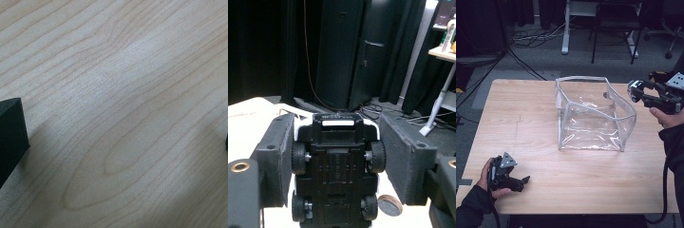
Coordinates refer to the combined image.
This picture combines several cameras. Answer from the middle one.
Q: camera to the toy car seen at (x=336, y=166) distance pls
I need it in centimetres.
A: That's 9.2 cm.
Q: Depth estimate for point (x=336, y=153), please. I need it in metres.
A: 0.091 m.
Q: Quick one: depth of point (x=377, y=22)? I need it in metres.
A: 1.554 m, roughly.
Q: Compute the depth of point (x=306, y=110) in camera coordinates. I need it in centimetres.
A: Point (x=306, y=110) sits about 170.8 cm away.
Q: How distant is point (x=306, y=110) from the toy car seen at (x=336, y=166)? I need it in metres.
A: Around 1.644 m, point to point.
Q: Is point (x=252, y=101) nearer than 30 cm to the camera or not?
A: No
